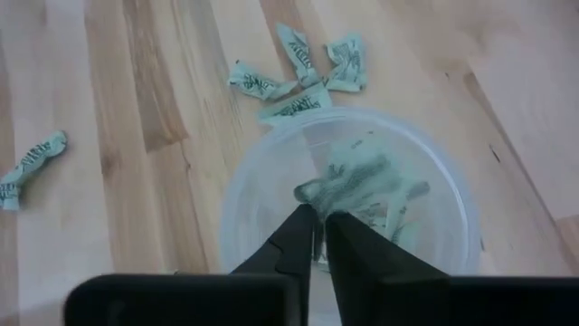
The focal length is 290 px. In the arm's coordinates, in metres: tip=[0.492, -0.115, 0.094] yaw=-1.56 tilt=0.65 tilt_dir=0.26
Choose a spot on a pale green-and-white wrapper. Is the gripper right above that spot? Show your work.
Pale green-and-white wrapper: at (294, 42)
Going straight down, the gripper lands at: (331, 228)
Gap right in the image ≈ -0.024 m
Gap up in the image ≈ 0.144 m
Image right, in the arm's axes = (cos(yaw), sin(yaw)) = (cos(-1.56), sin(-1.56)) = (0.011, -1.000)
Image up, in the arm's axes = (-sin(yaw), cos(yaw)) = (1.000, 0.011)
Move = gap right · image right + gap up · image up = -0.024 · (0.011, -1.000) + 0.144 · (1.000, 0.011) = (0.144, 0.026) m
New position = tip + move = (0.492, -0.115) + (0.144, 0.026) = (0.636, -0.089) m
Distance to move = √(0.144² + 0.026²) = 0.146 m
Lined up (within 0.02 m)? 0.146 ≥ 0.02, so no
